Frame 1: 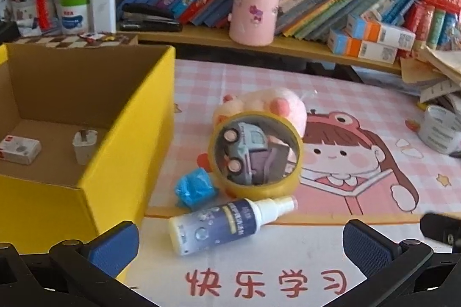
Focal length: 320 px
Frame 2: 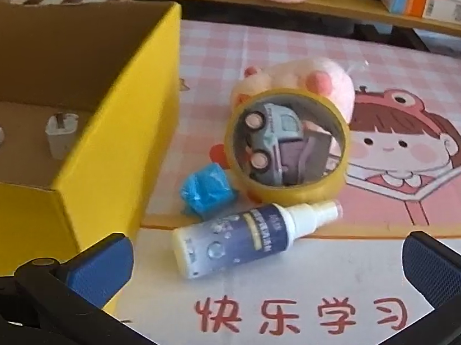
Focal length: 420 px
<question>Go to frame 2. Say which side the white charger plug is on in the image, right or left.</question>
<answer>Left.</answer>
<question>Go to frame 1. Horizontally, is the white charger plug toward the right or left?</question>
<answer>Left.</answer>
